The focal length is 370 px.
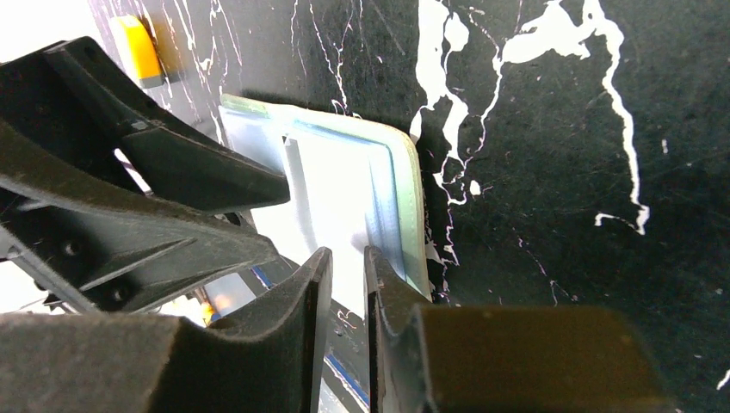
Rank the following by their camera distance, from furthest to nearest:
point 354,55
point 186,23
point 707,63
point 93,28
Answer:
point 93,28, point 186,23, point 354,55, point 707,63

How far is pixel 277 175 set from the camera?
0.198 m

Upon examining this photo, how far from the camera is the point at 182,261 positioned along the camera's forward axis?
0.166m

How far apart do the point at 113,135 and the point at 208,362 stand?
0.599 feet

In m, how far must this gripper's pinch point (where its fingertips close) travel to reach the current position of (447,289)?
0.042

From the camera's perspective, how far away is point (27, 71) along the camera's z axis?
0.153 m

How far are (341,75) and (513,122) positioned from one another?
7.1cm

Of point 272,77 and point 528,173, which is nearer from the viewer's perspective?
point 528,173

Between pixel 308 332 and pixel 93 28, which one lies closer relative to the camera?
pixel 308 332

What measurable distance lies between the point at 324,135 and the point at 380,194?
0.034m

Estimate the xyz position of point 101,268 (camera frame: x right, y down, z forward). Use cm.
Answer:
(-11.4, 2.5, 15.9)

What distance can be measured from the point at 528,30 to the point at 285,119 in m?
0.116

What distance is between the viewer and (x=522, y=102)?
0.090m

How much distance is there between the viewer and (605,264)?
90 millimetres

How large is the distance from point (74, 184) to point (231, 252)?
0.204 ft

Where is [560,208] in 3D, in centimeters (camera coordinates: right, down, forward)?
(4.9, 0.0, 9.3)

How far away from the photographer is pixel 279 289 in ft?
0.322

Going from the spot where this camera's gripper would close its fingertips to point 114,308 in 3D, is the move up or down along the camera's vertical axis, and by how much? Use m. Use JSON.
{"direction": "down", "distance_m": 0.026}

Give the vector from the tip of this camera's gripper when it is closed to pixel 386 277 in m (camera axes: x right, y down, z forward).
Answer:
(0.014, 0.002, -0.042)

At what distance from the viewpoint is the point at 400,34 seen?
110 millimetres

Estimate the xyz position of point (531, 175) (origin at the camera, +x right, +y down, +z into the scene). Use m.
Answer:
(0.043, -0.009, 0.096)

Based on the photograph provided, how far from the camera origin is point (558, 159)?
0.292 feet

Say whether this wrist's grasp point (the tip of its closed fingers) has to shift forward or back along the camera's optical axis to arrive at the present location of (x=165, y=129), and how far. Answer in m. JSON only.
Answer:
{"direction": "forward", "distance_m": 0.033}

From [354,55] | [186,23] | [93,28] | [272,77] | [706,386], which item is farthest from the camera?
[93,28]

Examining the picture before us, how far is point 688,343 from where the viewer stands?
0.083 m

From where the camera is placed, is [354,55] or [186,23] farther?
[186,23]
